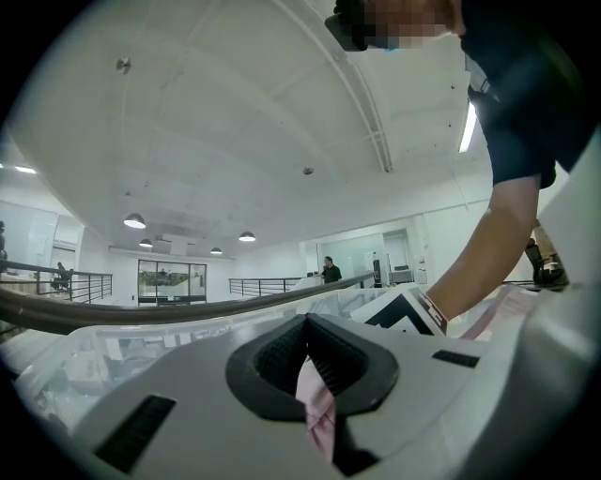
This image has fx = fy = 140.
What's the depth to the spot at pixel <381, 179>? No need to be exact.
313 centimeters.
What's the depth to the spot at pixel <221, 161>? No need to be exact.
273 centimeters.
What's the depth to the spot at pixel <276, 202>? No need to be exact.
469 centimeters.
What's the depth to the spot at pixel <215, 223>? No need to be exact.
536 centimeters.
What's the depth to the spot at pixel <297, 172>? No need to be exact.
339 centimeters.
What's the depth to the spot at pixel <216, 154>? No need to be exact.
250 centimeters.
